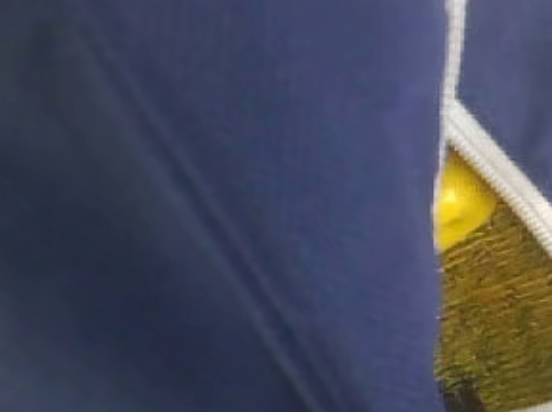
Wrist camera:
The z-distance from the camera to the point at <367, 247> is 10 cm.
The point at <205, 12> appears at a camera distance of 10 cm.
In camera coordinates, the point at <283, 60> has a depth of 10 cm.
The real-world distance between the point at <367, 247> and the point at <302, 81> is approximately 2 cm.
The picture puts the point at <262, 121> at a depth of 10 cm.
